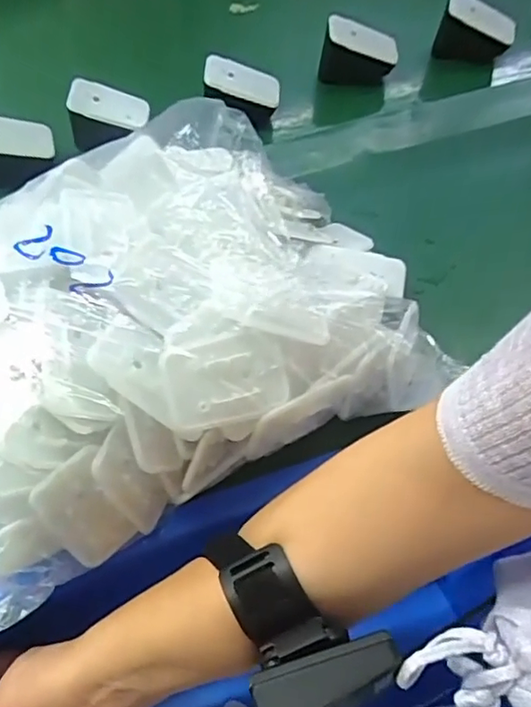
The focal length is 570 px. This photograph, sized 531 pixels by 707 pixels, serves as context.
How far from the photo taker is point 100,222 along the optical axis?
1.025ft

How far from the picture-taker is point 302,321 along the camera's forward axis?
1.028ft

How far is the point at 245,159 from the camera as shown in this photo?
0.347 metres

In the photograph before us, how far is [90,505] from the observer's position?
0.269 metres

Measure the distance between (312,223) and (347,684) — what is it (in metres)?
0.321

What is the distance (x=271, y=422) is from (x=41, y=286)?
137 millimetres

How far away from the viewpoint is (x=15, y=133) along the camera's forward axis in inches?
18.93

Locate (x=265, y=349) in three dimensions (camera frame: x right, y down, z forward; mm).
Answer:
(-4, 3, 301)

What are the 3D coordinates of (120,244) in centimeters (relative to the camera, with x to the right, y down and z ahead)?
(-8.1, -5.2, 30.5)

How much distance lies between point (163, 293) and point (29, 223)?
0.085 meters

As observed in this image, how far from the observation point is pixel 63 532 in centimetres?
26.5

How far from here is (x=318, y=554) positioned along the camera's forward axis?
0.845 feet

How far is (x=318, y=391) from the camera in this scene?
31.5cm

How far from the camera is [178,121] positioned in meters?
0.412

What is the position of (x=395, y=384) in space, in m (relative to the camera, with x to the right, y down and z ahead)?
(0.074, 0.027, 0.367)
